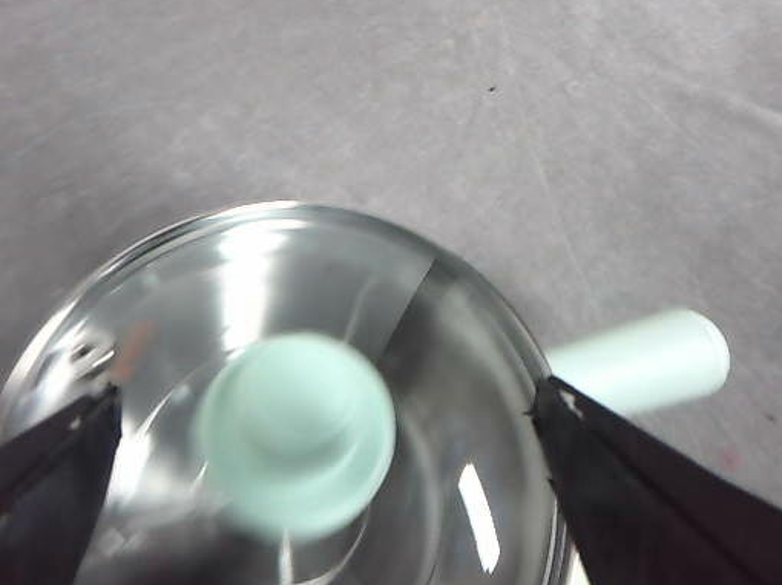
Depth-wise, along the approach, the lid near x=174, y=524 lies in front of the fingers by 57 millimeters.
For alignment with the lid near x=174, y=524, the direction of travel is left.
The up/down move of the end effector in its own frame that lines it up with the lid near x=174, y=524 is 80 millimeters down.
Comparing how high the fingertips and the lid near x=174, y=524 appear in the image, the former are higher.
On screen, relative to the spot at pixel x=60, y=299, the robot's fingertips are lower.
